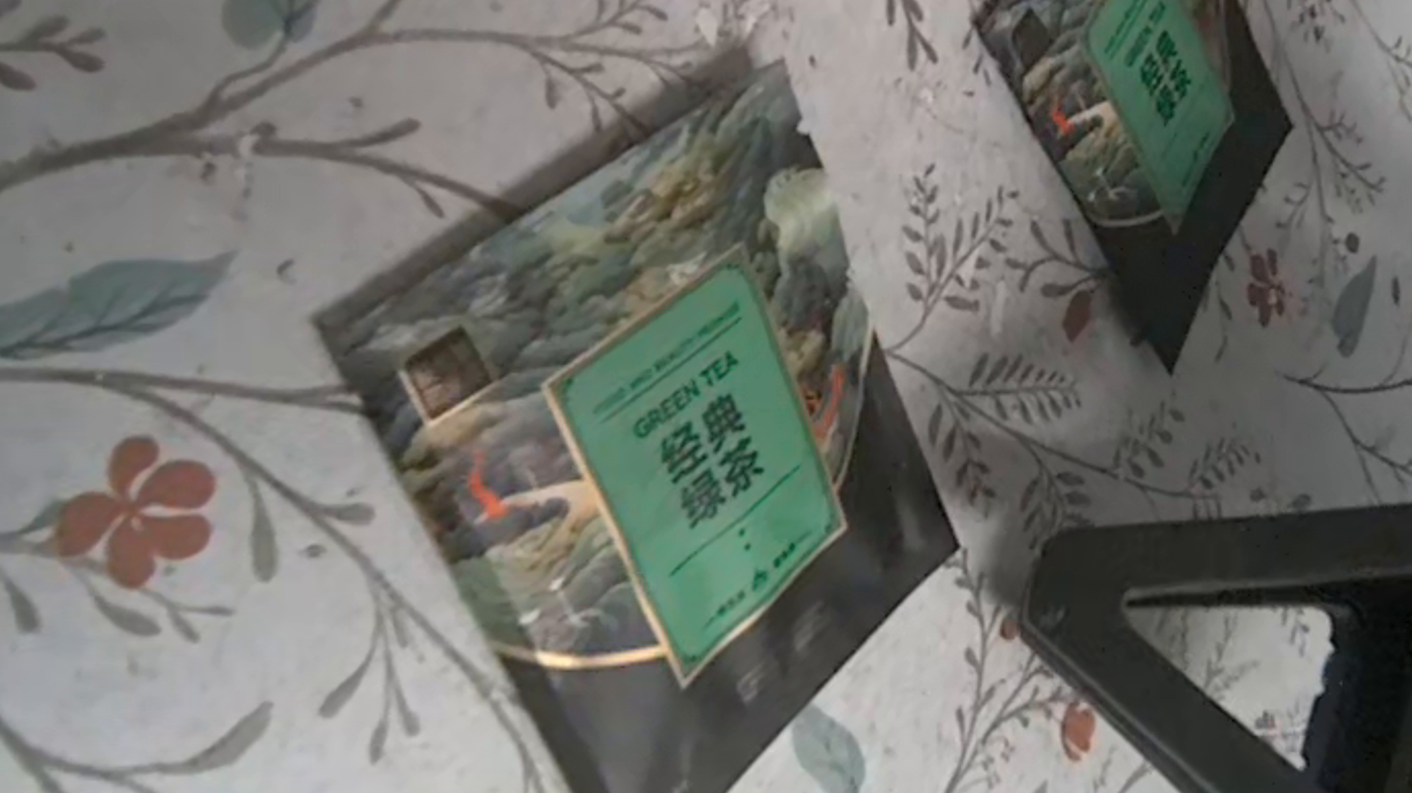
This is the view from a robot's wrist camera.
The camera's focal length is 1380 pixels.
**Question:** Can you tell how far the green label seen at 681,408 is from the camera?
**Answer:** Around 20.1 cm.

**Question:** What does the green label seen at 681,408 measure across?
**Answer:** Around 3.4 cm.

